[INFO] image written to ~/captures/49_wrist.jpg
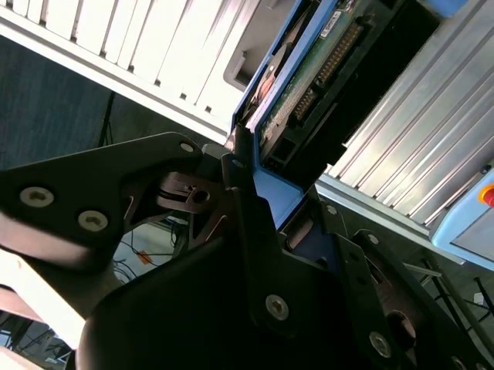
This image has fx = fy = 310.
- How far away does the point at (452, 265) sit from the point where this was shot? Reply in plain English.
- The range from the camera to the point at (452, 265) is 168.9 centimeters.
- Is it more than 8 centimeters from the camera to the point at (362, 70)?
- yep
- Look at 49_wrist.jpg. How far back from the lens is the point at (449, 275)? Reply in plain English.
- The image puts the point at (449, 275) at a depth of 173.2 centimeters.
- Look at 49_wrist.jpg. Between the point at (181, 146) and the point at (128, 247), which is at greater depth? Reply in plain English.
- Seen from the camera, of the point at (181, 146) and the point at (128, 247) the further one is the point at (128, 247).
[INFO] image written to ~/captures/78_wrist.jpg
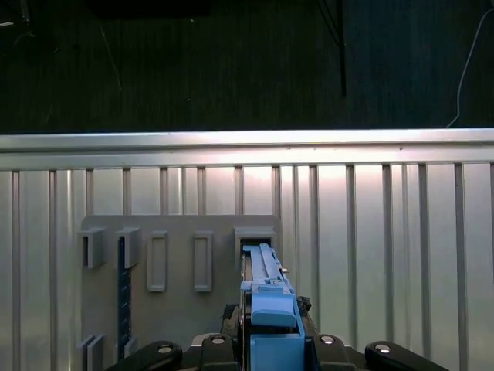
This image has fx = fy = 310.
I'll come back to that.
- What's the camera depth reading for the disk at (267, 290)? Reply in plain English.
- The disk at (267, 290) lies at roughly 13.7 centimeters from the camera.
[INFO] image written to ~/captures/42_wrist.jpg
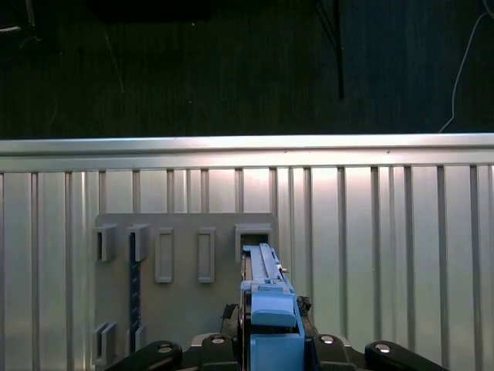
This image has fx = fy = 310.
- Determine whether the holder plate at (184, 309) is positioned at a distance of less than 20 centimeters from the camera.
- nope
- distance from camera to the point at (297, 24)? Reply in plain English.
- The distance between the lens and the point at (297, 24) is 117.2 centimeters.
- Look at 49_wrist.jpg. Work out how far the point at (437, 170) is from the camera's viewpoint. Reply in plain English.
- The distance between the camera and the point at (437, 170) comes out to 49.7 centimeters.
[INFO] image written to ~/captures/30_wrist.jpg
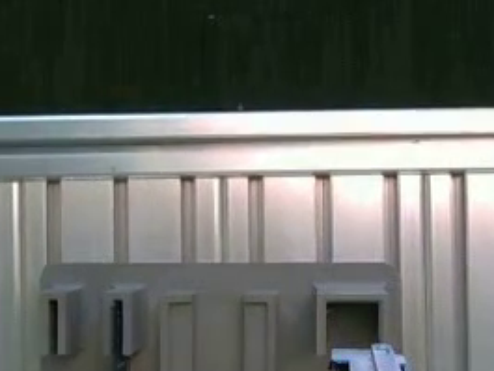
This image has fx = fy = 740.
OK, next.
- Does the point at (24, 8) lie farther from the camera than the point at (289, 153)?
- yep
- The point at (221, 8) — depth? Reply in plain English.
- The range from the camera to the point at (221, 8) is 127.8 centimeters.
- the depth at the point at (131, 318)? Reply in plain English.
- From where the picture was taken, the point at (131, 318) is about 41.0 centimeters away.
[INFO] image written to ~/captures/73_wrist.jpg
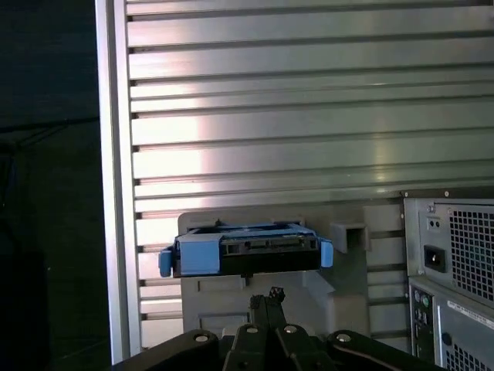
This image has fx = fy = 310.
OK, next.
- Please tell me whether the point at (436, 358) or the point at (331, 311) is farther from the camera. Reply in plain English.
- In this photo, of the point at (436, 358) and the point at (331, 311), the more distant one is the point at (436, 358).
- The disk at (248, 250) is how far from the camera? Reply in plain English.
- The depth of the disk at (248, 250) is 20.8 centimeters.
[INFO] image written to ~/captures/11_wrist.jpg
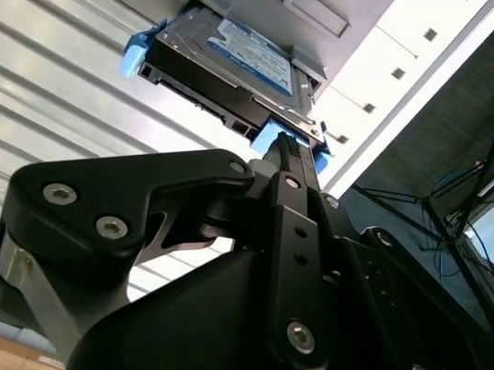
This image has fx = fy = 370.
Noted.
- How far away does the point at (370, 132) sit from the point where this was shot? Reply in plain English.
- The point at (370, 132) has a depth from the camera of 35.8 centimeters.
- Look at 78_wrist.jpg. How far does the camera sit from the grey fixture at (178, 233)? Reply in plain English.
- The distance from the camera to the grey fixture at (178, 233) is 31.4 centimeters.
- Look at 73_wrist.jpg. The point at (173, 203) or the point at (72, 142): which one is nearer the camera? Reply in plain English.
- Weighing the point at (173, 203) against the point at (72, 142) for camera distance, the nearer is the point at (173, 203).
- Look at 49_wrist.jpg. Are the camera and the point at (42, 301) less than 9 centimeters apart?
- yep
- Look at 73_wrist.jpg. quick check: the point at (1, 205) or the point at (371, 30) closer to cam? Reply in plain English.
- Of the point at (1, 205) and the point at (371, 30), the lower depth value goes to the point at (371, 30).
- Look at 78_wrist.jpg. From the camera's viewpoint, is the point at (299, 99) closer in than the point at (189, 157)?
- nope
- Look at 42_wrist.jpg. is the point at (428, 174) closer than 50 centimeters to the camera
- yep
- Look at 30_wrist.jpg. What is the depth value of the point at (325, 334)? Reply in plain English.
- The image puts the point at (325, 334) at a depth of 38.2 centimeters.
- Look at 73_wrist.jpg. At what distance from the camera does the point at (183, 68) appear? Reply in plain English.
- Looking through the camera, the point at (183, 68) is about 36.5 centimeters away.
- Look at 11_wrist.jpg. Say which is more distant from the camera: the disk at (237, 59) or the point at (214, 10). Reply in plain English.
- Looking at the disk at (237, 59) and the point at (214, 10), the one further back is the point at (214, 10).
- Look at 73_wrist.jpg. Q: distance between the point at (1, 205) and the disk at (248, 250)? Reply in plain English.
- Straight-line distance, the point at (1, 205) to the disk at (248, 250): 130.1 centimeters.
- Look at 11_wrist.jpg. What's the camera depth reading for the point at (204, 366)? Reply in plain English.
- The camera is separated from the point at (204, 366) by 6.0 centimeters.
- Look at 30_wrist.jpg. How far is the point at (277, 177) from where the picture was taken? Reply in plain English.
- The estimated depth of the point at (277, 177) from the camera is 43.4 centimeters.
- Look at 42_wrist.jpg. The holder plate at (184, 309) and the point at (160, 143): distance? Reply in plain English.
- The distance separating the holder plate at (184, 309) and the point at (160, 143) is roughly 19.0 centimeters.
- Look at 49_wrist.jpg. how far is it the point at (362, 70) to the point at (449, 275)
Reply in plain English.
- The point at (362, 70) and the point at (449, 275) are 205.3 centimeters apart.
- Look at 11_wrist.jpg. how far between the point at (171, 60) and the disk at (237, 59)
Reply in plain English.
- As the crow flies, the point at (171, 60) to the disk at (237, 59) is 4.8 centimeters.
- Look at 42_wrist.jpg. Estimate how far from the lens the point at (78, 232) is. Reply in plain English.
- The camera sees the point at (78, 232) at a depth of 34.9 centimeters.
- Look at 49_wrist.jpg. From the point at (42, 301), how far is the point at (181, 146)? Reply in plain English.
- Measured in 3D, the distance from the point at (42, 301) to the point at (181, 146) is 6.2 centimeters.
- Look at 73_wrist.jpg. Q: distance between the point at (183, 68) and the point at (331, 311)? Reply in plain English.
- Measured in 3D, the distance from the point at (183, 68) to the point at (331, 311) is 30.8 centimeters.
